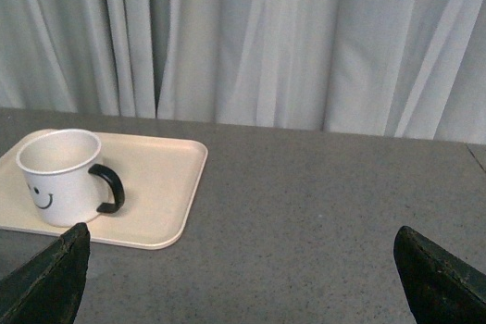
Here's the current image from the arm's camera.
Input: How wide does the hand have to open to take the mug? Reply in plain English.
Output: About 8.9cm, judging by the image.
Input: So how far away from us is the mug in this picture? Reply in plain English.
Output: It's about 40.8cm away.
